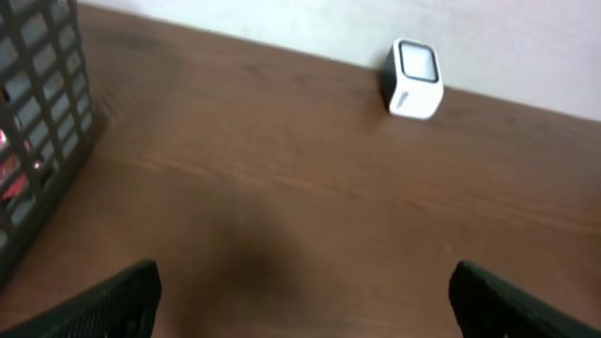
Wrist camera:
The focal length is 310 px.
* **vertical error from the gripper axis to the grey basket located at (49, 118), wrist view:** 0.002 meters up
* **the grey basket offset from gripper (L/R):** 0.204 meters left
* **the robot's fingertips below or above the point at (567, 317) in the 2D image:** above
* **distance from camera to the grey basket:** 0.242 meters
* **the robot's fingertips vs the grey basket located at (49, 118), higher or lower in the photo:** lower
